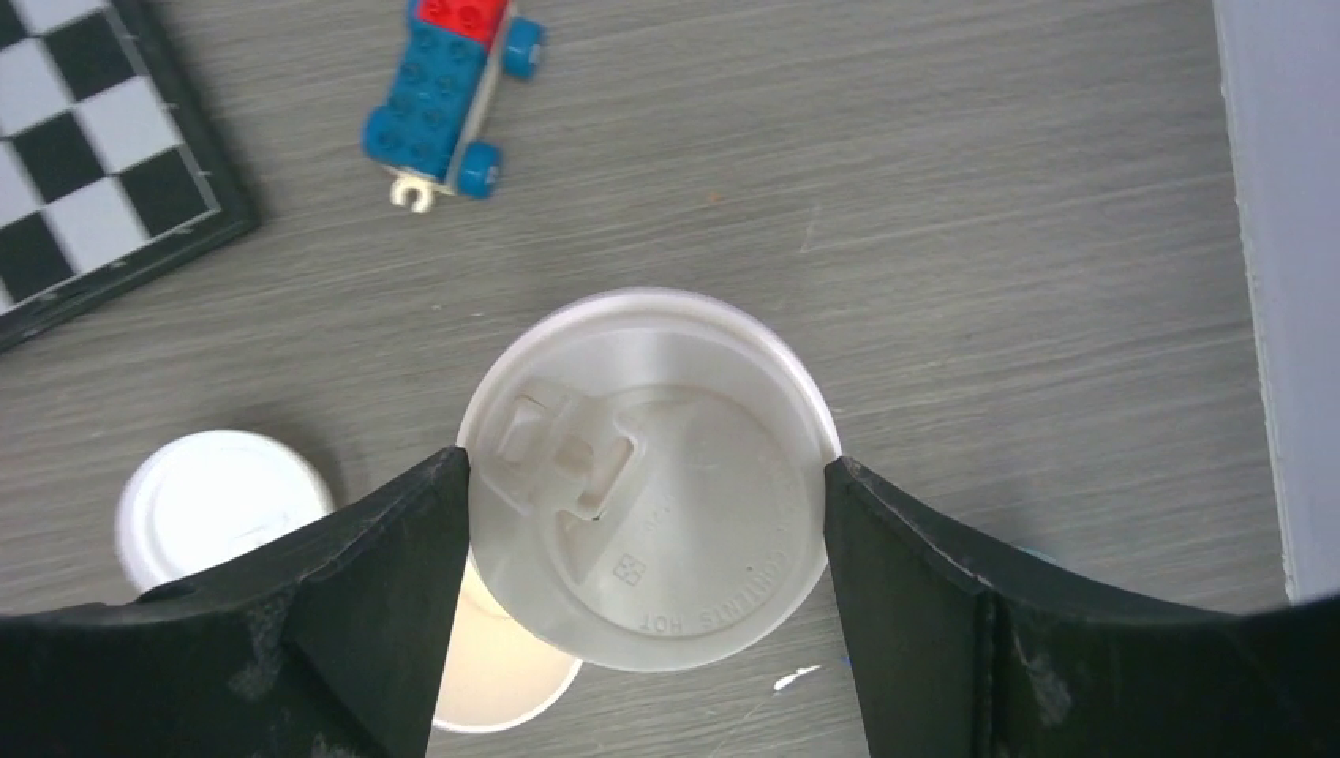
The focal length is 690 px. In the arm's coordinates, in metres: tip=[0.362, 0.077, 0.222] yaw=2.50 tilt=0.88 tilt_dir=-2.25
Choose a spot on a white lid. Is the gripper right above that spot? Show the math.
White lid: at (225, 490)
Going straight down, the gripper lands at: (648, 470)
Gap right in the picture ≈ -0.196 m
Gap up in the picture ≈ -0.029 m
Picture right, in the arm's axes = (cos(yaw), sin(yaw)) = (cos(2.50), sin(2.50)) = (-0.801, 0.598)
Picture up, in the arm's axes = (-sin(yaw), cos(yaw)) = (-0.598, -0.801)
Move = gap right · picture right + gap up · picture up = -0.196 · (-0.801, 0.598) + (-0.029) · (-0.598, -0.801) = (0.174, -0.094) m
Goal = tip + move = (0.362, 0.077) + (0.174, -0.094) = (0.536, -0.017) m
Distance to move = √(0.174² + (-0.094)²) = 0.198 m
Lined up (within 0.02 m)? 0.198 ≥ 0.02, so no
